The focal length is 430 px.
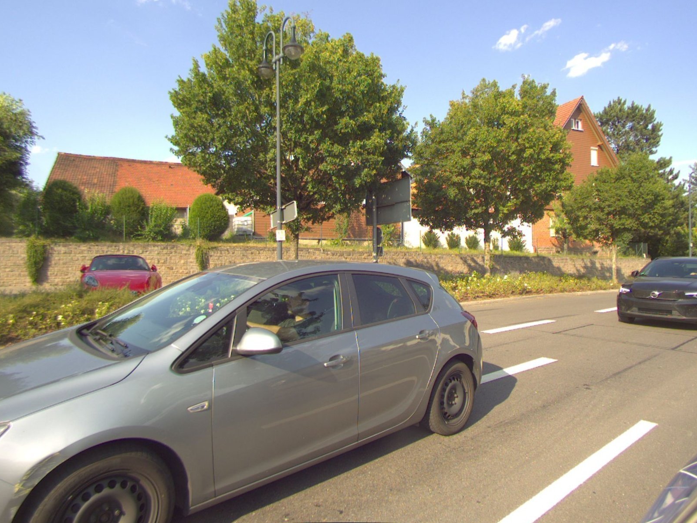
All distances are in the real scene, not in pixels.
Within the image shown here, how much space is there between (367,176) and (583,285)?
14.5m

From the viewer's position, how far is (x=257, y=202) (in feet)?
50.8

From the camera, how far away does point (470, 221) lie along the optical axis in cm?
1852

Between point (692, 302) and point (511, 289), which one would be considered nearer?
point (692, 302)

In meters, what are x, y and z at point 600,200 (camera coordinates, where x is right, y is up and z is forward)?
(13.47, 3.13, 23.14)

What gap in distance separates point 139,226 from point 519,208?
1808 centimetres

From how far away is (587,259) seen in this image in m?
32.1

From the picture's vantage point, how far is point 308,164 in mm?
12945

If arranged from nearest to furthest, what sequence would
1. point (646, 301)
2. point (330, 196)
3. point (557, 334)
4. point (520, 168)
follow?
1. point (557, 334)
2. point (646, 301)
3. point (330, 196)
4. point (520, 168)

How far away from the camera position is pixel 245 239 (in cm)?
2537

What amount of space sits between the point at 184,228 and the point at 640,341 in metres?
21.4

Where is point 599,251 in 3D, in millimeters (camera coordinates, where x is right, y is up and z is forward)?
(19122, 749, 33111)

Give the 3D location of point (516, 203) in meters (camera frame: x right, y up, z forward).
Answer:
(7.21, 2.40, 18.61)

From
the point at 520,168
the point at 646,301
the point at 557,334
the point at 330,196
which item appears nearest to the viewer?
the point at 557,334

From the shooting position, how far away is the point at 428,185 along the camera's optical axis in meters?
18.0

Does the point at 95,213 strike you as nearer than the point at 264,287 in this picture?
No

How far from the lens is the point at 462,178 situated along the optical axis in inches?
652

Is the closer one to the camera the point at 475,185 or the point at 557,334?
the point at 557,334

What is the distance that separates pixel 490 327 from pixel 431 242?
20639 mm

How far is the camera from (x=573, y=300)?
15.9 m

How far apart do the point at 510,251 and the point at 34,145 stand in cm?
2861

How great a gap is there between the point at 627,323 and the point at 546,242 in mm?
26221

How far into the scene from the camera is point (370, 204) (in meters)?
15.7
